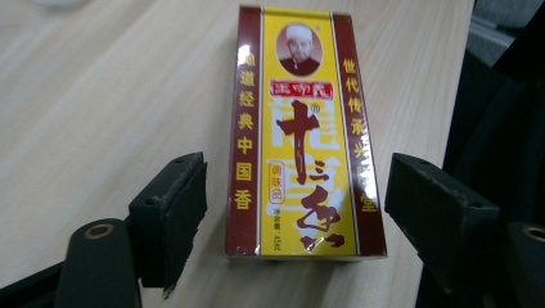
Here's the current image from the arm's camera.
Of the two, the spot at x=432, y=84 and the spot at x=417, y=235, which one is farther back?
Answer:
spot at x=432, y=84
Depth to the spot at x=27, y=230, please. Report lengths in centimetres.
Answer:
11.3
distance from the spot at x=498, y=36 to the spot at x=432, y=84? Report lengths in centimetres.
Answer:
134.7
Estimate the distance between the camera and the spot at x=442, y=235. Report lengths in centimetres.
Answer:
7.1
How far off is the spot at x=377, y=193 from whoever took this picture? Report lengths in centimetres.
Answer:
10.3
Depth-wise, the spot at x=498, y=36 or the spot at x=323, y=25: which comes first?
Answer:
spot at x=323, y=25
